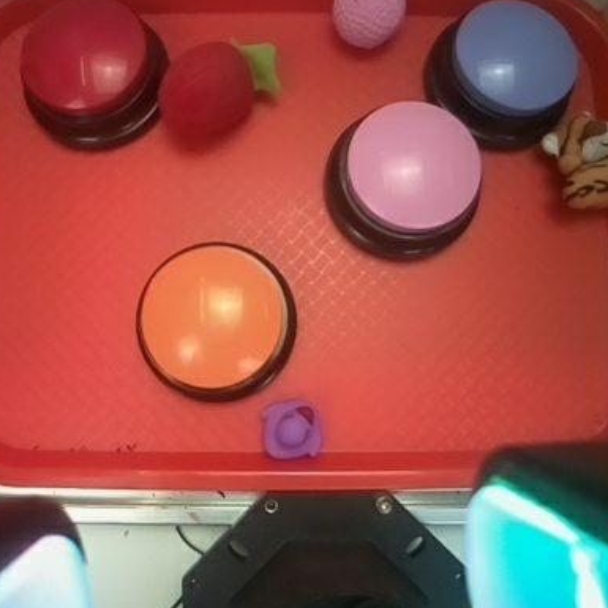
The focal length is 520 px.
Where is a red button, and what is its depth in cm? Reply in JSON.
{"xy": [86, 63], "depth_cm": 27.5}
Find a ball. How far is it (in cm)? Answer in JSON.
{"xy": [368, 10], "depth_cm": 27.9}
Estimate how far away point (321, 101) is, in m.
0.306
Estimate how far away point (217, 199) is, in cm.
30.0
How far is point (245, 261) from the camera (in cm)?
26.2
